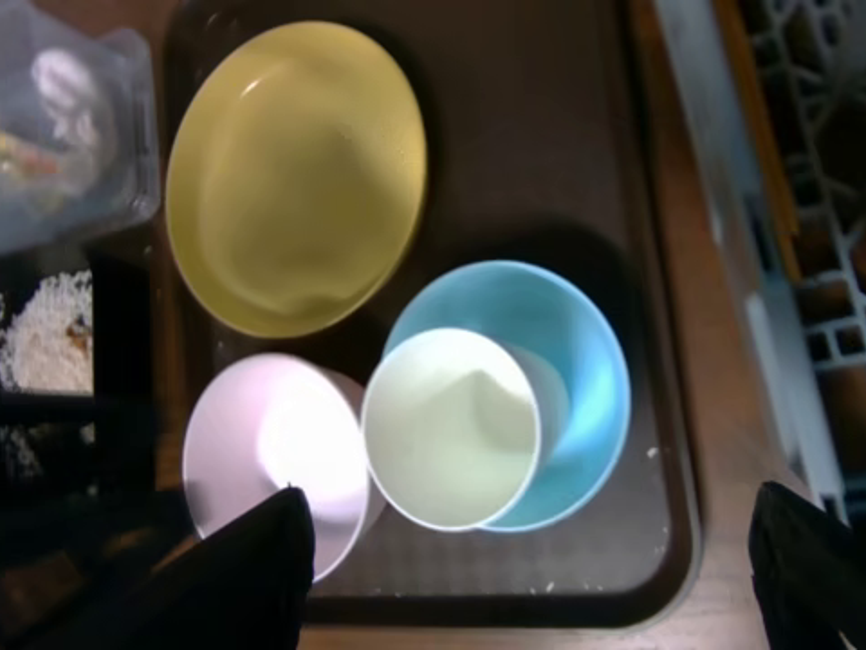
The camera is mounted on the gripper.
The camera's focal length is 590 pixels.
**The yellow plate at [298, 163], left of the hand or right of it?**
The yellow plate at [298, 163]? left.

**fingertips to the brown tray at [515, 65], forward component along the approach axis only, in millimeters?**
Estimated 273mm.

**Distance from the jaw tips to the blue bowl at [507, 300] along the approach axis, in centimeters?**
Close to 19.9cm.

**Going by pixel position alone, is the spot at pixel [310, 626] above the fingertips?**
Nope.

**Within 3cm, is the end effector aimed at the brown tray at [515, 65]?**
Nope.

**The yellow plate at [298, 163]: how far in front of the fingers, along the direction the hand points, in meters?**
Approx. 0.293m.

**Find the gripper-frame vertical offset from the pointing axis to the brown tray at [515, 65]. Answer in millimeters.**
Move the gripper 66mm up.

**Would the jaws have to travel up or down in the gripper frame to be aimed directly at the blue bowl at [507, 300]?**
Shift down.

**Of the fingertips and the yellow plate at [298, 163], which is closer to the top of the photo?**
The yellow plate at [298, 163] is closer to the top edge than the fingertips.

